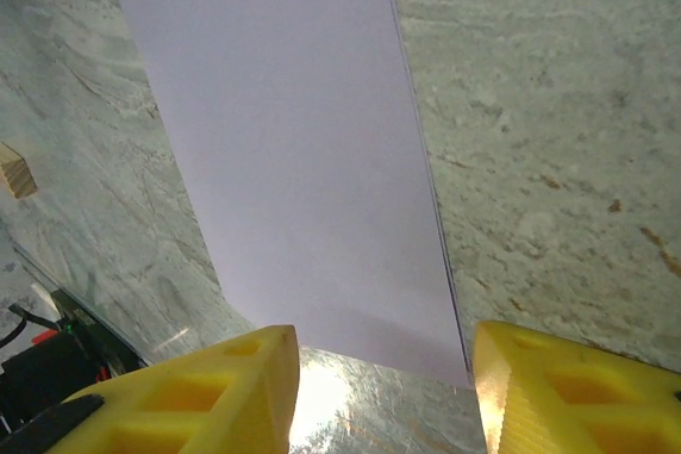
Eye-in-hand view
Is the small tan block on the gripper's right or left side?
Left.
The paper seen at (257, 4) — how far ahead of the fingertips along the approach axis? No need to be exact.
Roughly 4 cm.
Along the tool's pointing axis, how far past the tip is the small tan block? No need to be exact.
Roughly 23 cm.
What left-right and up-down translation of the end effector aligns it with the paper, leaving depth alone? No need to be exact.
3 cm to the left / 6 cm up.
